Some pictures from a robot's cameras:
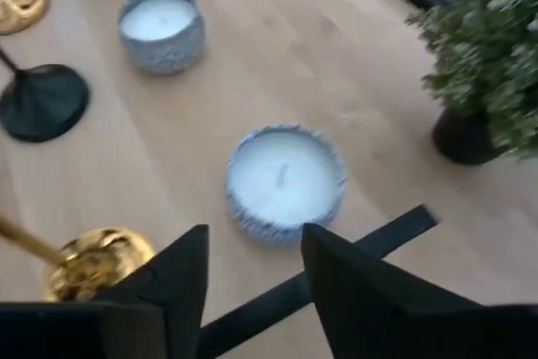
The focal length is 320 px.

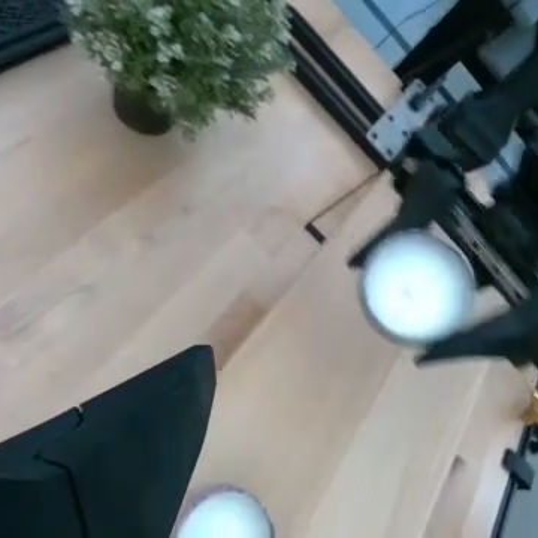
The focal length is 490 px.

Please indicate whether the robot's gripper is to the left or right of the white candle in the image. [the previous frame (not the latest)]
right
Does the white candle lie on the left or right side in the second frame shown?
right
